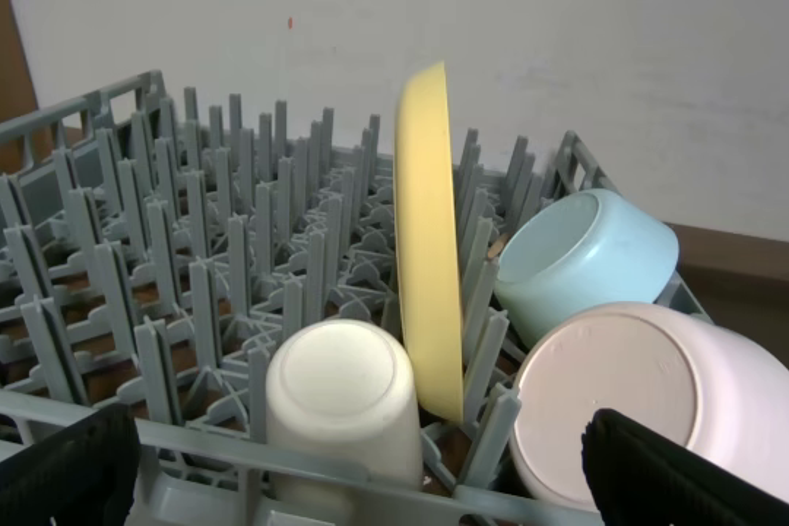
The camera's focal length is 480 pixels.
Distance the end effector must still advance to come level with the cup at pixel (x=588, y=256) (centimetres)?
17.3 cm.
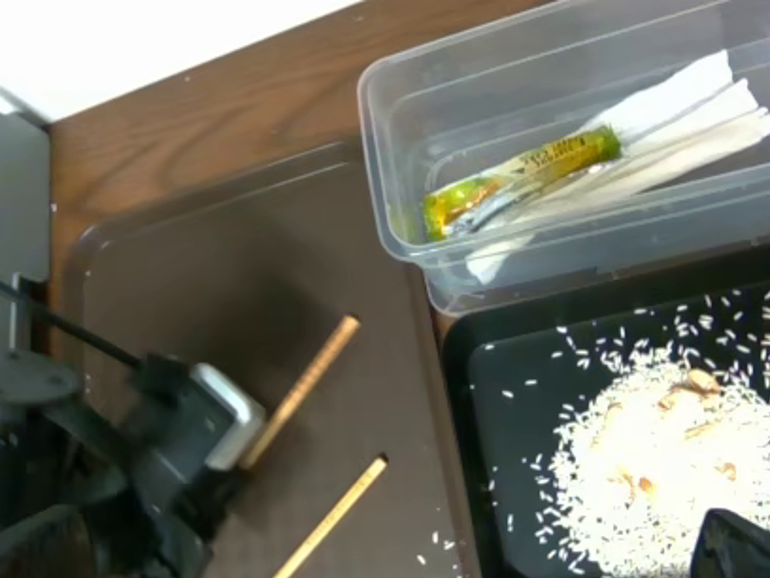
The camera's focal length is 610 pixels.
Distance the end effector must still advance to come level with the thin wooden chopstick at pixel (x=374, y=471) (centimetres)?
25.6 cm.
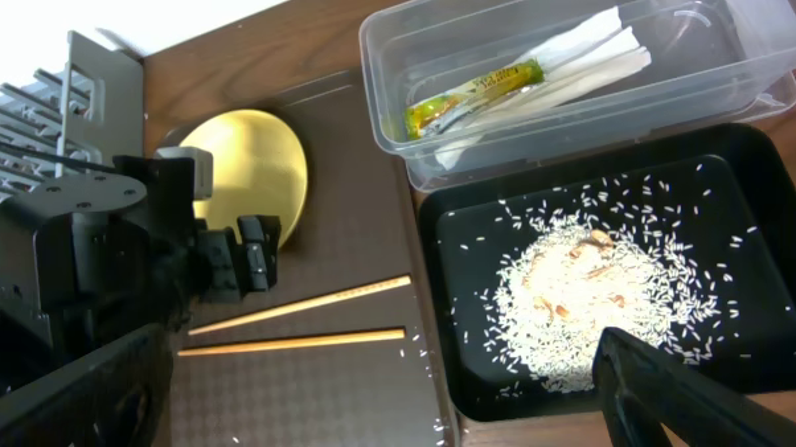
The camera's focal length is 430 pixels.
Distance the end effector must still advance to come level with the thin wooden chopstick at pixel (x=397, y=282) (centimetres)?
26.1 cm.
